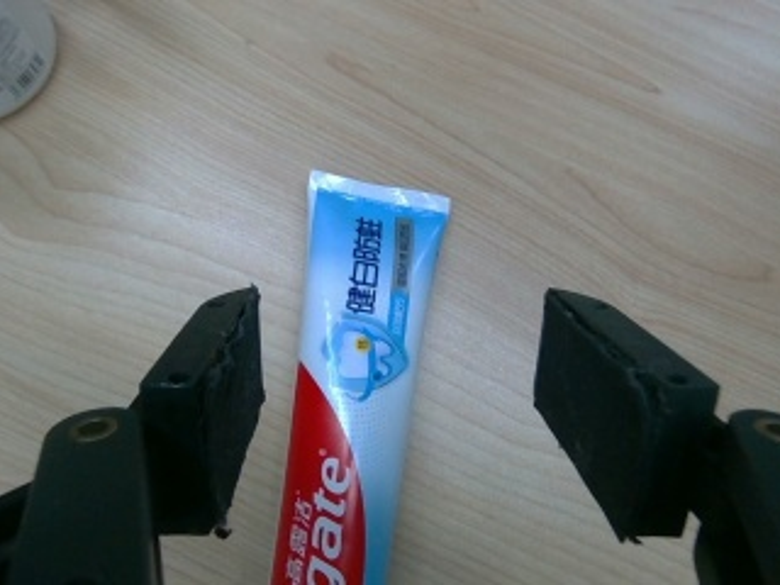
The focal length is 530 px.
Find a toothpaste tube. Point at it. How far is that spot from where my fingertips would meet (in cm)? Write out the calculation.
Where the fingertips would meet: at (396, 323), depth ≈ 11.2 cm
Toothpaste tube: at (376, 225), depth ≈ 20.6 cm
Forward = object depth − fingertip depth = 20.6 − 11.2 = 9.4 cm
Right of the fingertips ≈ 0.0 cm
Down from the fingertips ≈ -3.2 cm
Distance = √(forward² + right² + down²) = √(9.4² + 0.0² + (-3.2)²) = 9.9 cm
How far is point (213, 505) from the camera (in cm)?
7.3
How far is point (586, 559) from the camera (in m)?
0.198
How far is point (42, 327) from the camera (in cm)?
20.4
